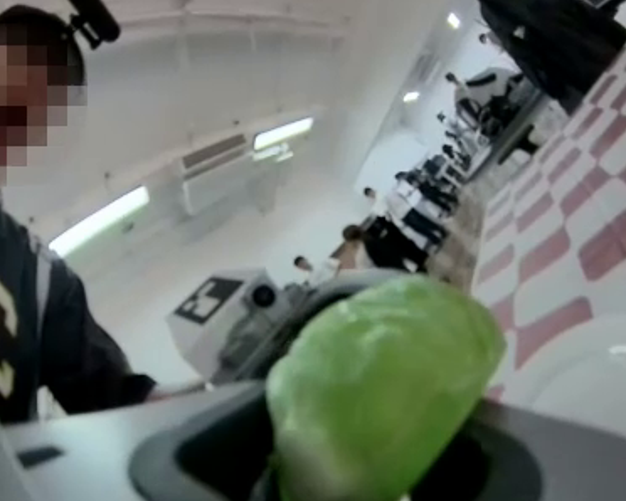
(1) Does point (226,246) lie farther from the camera than point (123,222)? Return a boolean.
Solution: true
(2) what is distance of point (401,152) to the camera
No need to be exact.
Solution: about 5.6 m
(3) Along the viewing direction, how far away is point (211,216)? No need to be exact.
Solution: about 4.0 m
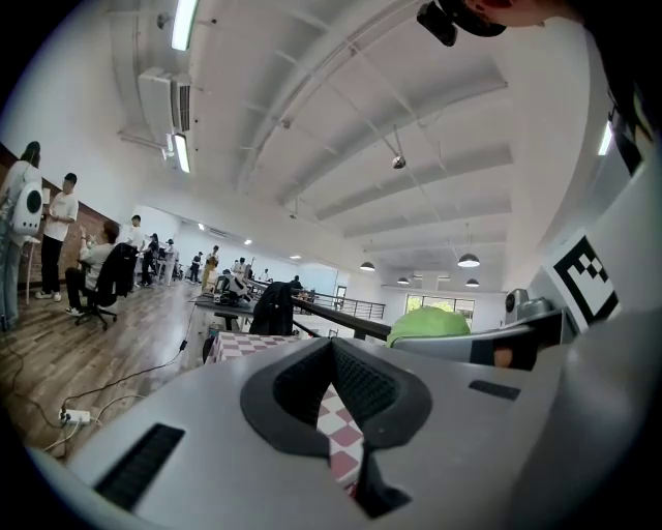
(4) Does point (450,211) lie farther from the camera than point (287,295)? Return a boolean.
Solution: true
(5) what is distance of point (441,226) to the camera
No need to be exact.
Solution: about 4.0 m
(6) Along the viewing direction, how far away is point (392,186)? No need to be exact.
Solution: about 3.4 m
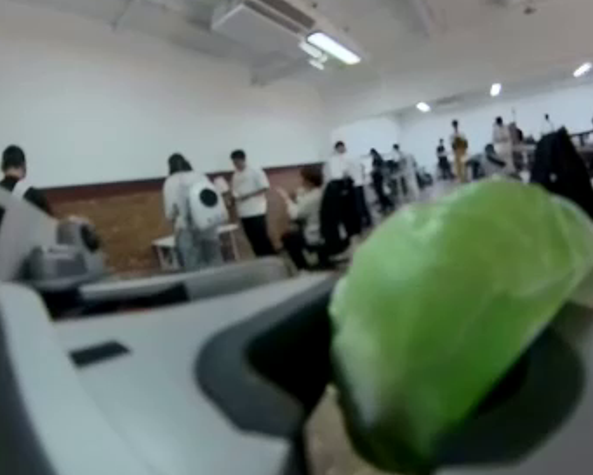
(7) Does point (166,206) lie farther from the camera than point (176,54)? Return a boolean.
Solution: false
(8) what is distance of point (578,80) to the camera
No need to be exact.
Solution: about 2.8 m
(9) Along the viewing direction, how far away is point (279,169)? No need to be exact.
Solution: about 4.6 m
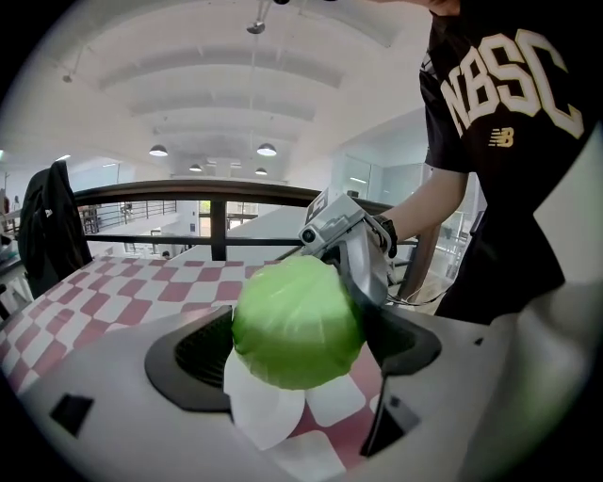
(10) Does point (228,115) lie farther from the camera than point (269,263)? Return a boolean.
Solution: true
(11) what is distance of point (192,184) to the camera
No need to be exact.
Solution: about 0.4 m
(12) Along the viewing direction, how far away is point (221,242)? No need to be exact.
Solution: about 0.5 m
